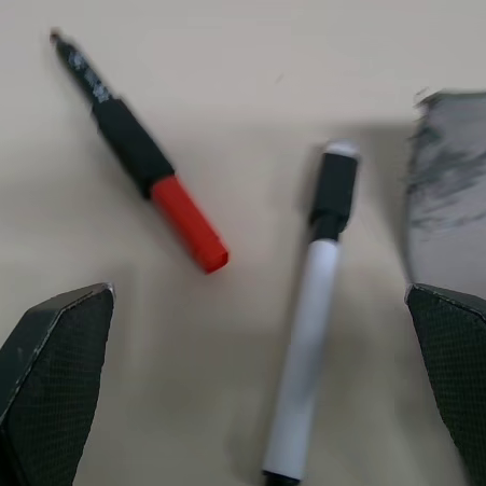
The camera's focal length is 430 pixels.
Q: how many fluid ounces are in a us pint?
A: there are 16 us fluid ounces in a us pint.
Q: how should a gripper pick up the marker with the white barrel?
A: close the fingers gently across the middle of its barrel so it doesn't roll or slip.
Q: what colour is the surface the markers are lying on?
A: pale beige or off-white
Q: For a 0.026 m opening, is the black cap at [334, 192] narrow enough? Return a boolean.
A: True
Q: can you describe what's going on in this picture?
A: two markers are lying apart on a pale, plain surface, with part of a grey, scuffed-looking object at the right edge. two dark, textured gripper fingers reach in from the lower left and lower right. the view is a bit blurry.
